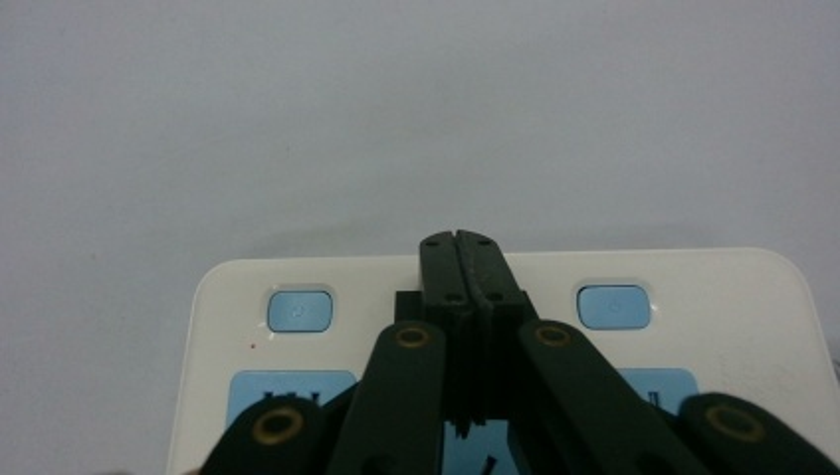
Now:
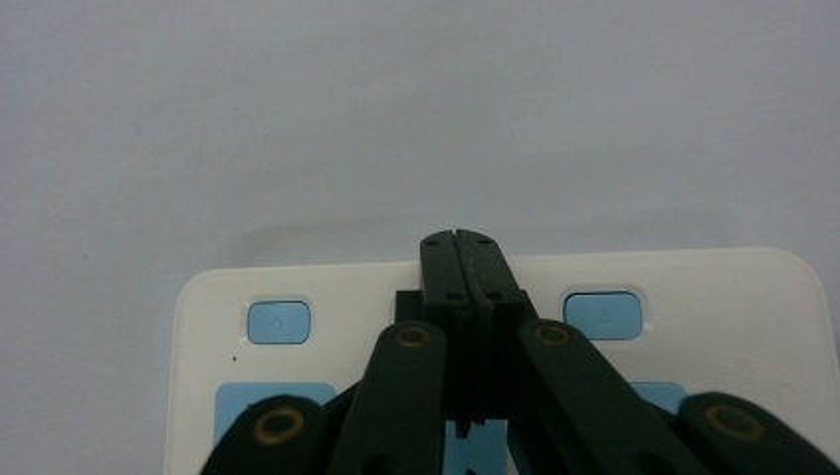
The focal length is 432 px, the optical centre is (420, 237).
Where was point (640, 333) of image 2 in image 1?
[649, 323]
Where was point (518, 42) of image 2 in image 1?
[522, 80]
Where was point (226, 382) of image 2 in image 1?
[243, 370]
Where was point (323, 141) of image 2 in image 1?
[342, 157]
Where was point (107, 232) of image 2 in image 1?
[119, 234]
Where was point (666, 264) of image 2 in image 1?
[668, 261]
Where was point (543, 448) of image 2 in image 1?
on the gripper
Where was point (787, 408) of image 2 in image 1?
[787, 393]
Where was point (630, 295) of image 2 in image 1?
[638, 288]
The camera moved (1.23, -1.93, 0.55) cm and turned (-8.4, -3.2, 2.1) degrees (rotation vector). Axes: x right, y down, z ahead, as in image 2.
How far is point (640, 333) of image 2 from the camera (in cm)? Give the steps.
Same point in image 1: (649, 323)
Lens distortion: small
Without the rotation = (649, 323) rotated by (8.4, 3.2, -2.1) degrees = (679, 251)
Parallax in y = 251 − 333 = -82 px
Pixels from centre = 251 − 237 = 14 px
Depth = (focal length × move down − pixels from centre × move ahead) / parallax = (432 × (-1.93) − 14 × 0.55) / (-82) = (-833.76 − 7.7) / (-82) = -841.46 / (-82) = 10.3 cm
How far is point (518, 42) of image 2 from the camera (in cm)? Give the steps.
Same point in image 1: (522, 80)
Lens distortion: small
Without the rotation = (522, 80) rotated by (8.4, 3.2, -2.1) degrees = (548, -4)
Parallax in y = -4 − 42 = -46 px
Pixels from centre = -4 − 237 = -241 px
Depth = (focal length × move down − pixels from centre × move ahead) / parallax = (432 × (-1.93) − (-241) × 0.55) / (-46) = (-833.76 − (-132.55)) / (-46) = -701.21 / (-46) = 15.2 cm
